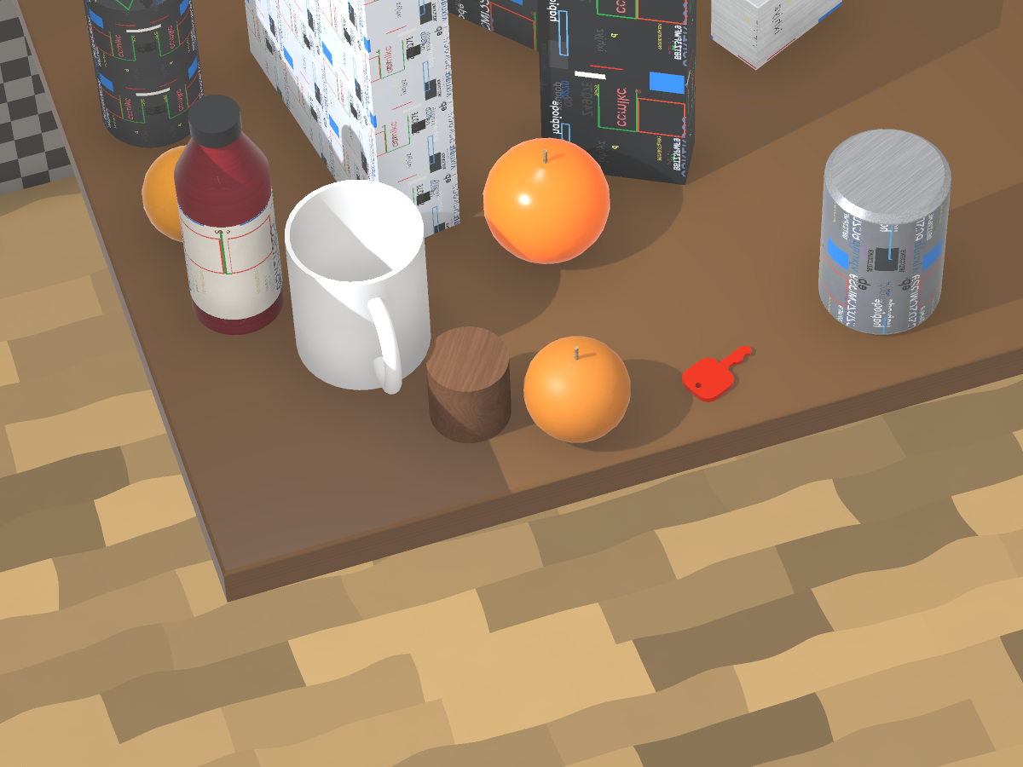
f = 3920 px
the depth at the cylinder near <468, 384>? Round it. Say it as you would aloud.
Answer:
seven feet
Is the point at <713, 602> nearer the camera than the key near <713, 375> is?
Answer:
no
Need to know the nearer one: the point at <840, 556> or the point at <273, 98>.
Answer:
the point at <273, 98>
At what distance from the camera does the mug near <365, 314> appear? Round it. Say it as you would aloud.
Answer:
seven feet
